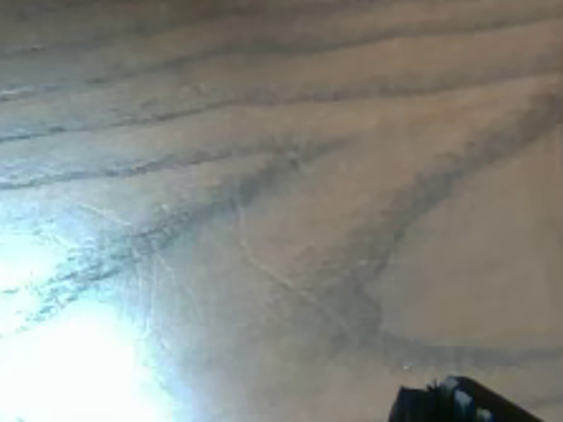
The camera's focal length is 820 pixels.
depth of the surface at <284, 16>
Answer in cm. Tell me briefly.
The camera sees the surface at <284, 16> at a depth of 18 centimeters.
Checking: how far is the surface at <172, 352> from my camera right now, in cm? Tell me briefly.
The surface at <172, 352> lies at roughly 19 centimeters from the camera.
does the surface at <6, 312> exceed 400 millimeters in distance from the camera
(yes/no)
no
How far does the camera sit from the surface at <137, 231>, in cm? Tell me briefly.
The camera sees the surface at <137, 231> at a depth of 18 centimeters.
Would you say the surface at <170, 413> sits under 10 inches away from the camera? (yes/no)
yes
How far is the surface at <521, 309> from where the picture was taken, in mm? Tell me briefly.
In camera coordinates, the surface at <521, 309> has a depth of 225 millimeters.
